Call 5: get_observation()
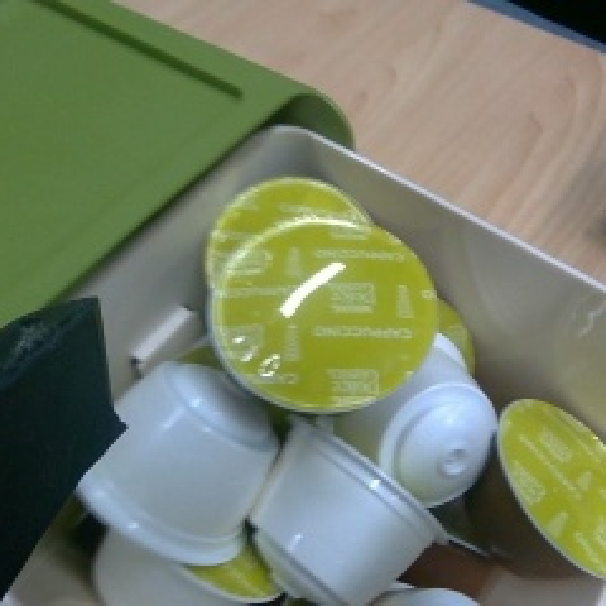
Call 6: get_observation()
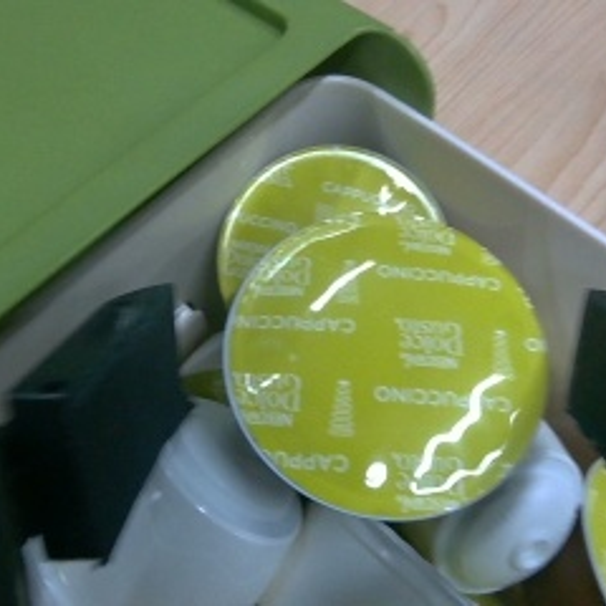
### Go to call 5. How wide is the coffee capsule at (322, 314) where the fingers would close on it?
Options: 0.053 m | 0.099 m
0.053 m

